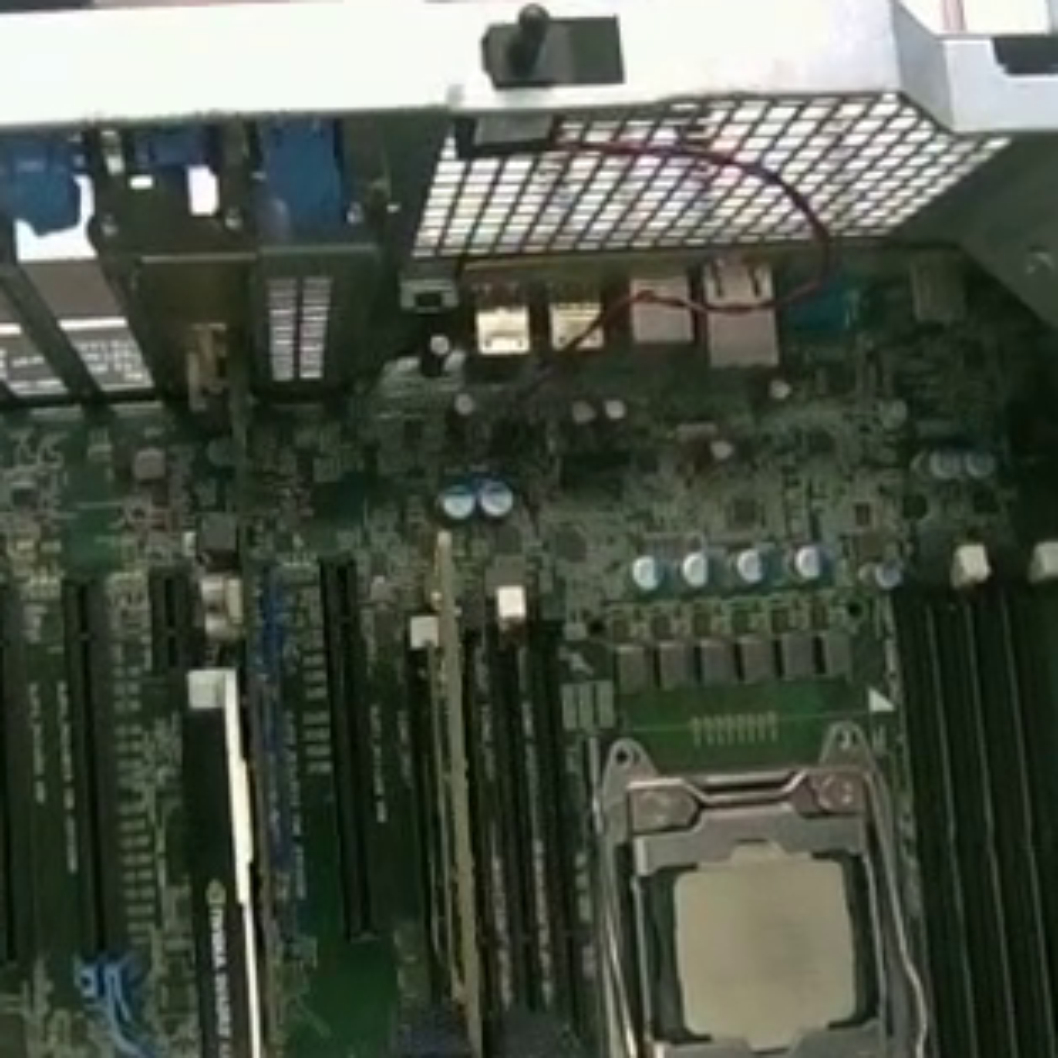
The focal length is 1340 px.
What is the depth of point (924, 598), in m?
0.336
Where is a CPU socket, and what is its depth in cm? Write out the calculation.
Location: (759, 985)
Edges: (614, 938), (900, 912)
Size in pixels = sqrt((900 - 614)^2 + (938 - 912)^2) = 287 px
Actual size: about 7.2 cm
Distance = focal length * actual size / size in pixels = 1340 * 7.2 / 287 = 33.6 cm
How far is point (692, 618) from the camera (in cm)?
33.2
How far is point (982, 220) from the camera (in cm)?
28.8
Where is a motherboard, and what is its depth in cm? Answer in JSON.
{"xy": [557, 705], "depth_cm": 32.7}
